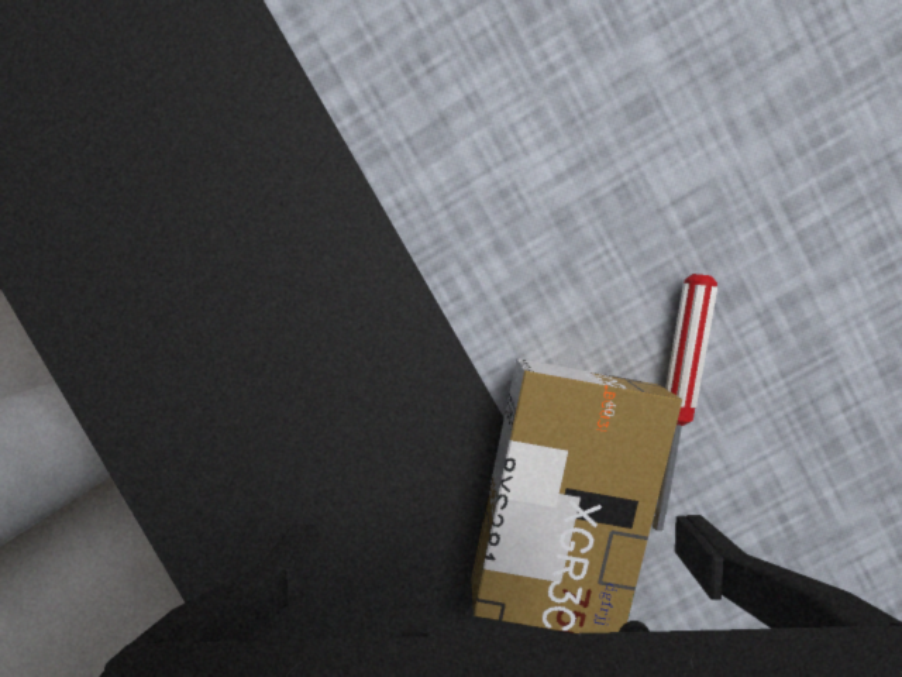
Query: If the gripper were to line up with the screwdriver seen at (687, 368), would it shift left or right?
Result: right
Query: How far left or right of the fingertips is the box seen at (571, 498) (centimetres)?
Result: 4.3 right
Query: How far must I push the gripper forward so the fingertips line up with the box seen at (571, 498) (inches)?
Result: 4.2
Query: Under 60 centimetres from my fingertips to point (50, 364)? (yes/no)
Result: yes
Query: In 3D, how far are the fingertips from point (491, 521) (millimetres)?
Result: 125
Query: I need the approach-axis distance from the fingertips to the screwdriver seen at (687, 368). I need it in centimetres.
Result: 12.5
